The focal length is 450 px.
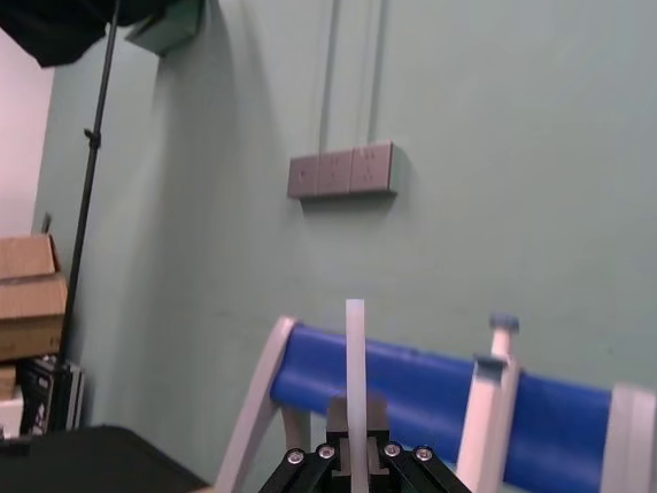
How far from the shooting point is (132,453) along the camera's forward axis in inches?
28.30

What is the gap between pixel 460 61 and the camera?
775mm

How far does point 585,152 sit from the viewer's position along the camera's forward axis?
62.4 cm

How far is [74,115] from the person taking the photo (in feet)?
7.089

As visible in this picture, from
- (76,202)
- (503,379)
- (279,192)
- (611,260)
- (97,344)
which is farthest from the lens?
(76,202)

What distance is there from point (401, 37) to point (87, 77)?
1.808m

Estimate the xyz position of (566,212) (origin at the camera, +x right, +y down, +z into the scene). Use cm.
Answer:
(33.4, -4.8, 63.1)

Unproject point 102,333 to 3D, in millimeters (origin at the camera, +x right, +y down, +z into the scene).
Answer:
(-803, 311, 1596)

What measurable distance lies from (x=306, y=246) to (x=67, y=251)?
1.529m

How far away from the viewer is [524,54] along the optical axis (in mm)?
701

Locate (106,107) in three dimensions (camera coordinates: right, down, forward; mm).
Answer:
(-914, -572, 1850)

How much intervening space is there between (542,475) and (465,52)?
699 millimetres

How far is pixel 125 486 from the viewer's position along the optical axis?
612 millimetres

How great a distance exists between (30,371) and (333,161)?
4.813 ft

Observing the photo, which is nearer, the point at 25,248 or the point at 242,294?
the point at 242,294

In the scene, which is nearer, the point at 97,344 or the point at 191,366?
the point at 191,366

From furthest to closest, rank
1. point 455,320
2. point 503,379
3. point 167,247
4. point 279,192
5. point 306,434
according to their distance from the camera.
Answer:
1. point 167,247
2. point 279,192
3. point 455,320
4. point 306,434
5. point 503,379

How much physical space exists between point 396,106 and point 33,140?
2.316m

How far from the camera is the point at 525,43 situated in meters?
0.702

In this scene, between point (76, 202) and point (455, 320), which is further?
point (76, 202)

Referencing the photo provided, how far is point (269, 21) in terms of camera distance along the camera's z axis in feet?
3.807

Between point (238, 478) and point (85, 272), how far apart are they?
5.424 ft

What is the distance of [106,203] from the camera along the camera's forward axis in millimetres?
1715
